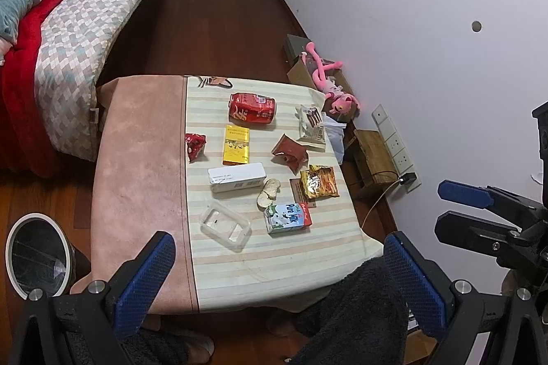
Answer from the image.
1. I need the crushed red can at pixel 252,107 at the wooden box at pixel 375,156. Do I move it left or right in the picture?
right
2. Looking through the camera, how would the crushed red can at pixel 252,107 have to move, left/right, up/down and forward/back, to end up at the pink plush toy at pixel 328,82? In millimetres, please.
324mm right / 283mm up / 688mm forward
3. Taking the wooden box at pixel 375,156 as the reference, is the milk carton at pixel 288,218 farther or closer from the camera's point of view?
closer
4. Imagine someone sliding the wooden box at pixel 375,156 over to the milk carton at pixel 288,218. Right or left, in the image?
left
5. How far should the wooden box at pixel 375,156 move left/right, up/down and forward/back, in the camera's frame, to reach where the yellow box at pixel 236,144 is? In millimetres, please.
531mm left / 20mm up / 514mm back
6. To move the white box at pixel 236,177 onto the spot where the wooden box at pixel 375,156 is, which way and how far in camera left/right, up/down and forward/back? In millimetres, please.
517mm right / 48mm up / 596mm forward
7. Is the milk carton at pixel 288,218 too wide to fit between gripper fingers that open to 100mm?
no
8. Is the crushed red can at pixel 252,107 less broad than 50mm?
no
